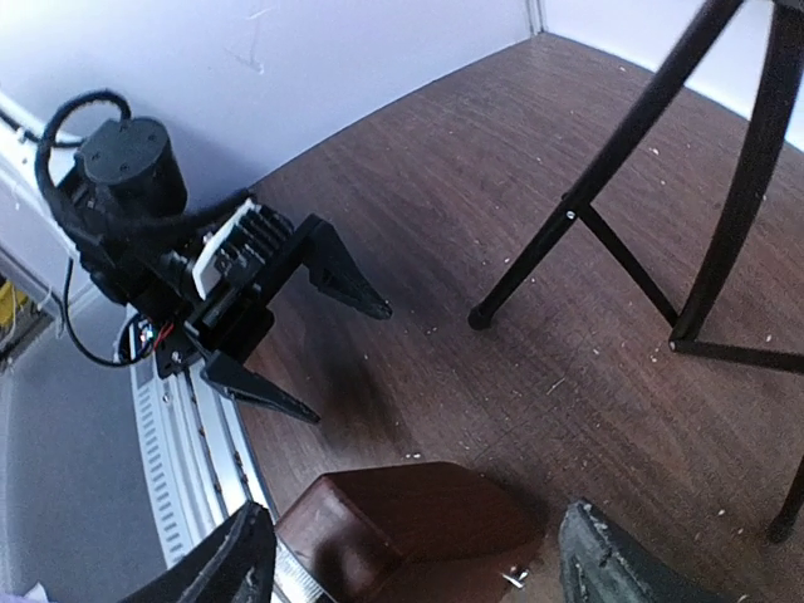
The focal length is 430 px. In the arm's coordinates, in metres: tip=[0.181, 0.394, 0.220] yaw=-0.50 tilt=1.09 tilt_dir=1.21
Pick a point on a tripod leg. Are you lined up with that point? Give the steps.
Tripod leg: at (712, 18)
Spot straight below the gripper: (496, 558)
Error right in the image ≈ 0.132 m
Error up in the image ≈ 0.130 m
Image right, in the arm's axes = (cos(yaw), sin(yaw)) = (cos(-0.50), sin(-0.50)) = (0.878, -0.479)
Image up, in the arm's axes = (-sin(yaw), cos(yaw)) = (0.479, 0.878)
Move = error right · image right + error up · image up = 0.132 · (0.878, -0.479) + 0.130 · (0.479, 0.878) = (0.178, 0.051) m
Target = tip + move = (0.181, 0.394) + (0.178, 0.051) = (0.359, 0.445) m
Length of the move = √(0.178² + 0.051²) = 0.185 m
Lined up (within 0.02 m)? 0.185 ≥ 0.02, so no
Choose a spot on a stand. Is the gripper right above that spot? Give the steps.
Stand: at (755, 151)
Spot straight below the gripper: (496, 558)
Error right in the image ≈ 0.162 m
Error up in the image ≈ 0.124 m
Image right, in the arm's axes = (cos(yaw), sin(yaw)) = (cos(-0.50), sin(-0.50)) = (0.878, -0.479)
Image up, in the arm's axes = (-sin(yaw), cos(yaw)) = (0.479, 0.878)
Move = error right · image right + error up · image up = 0.162 · (0.878, -0.479) + 0.124 · (0.479, 0.878) = (0.202, 0.031) m
Target = tip + move = (0.181, 0.394) + (0.202, 0.031) = (0.383, 0.425) m
Length of the move = √(0.202² + 0.031²) = 0.204 m
Lined up (within 0.02 m)? 0.204 ≥ 0.02, so no
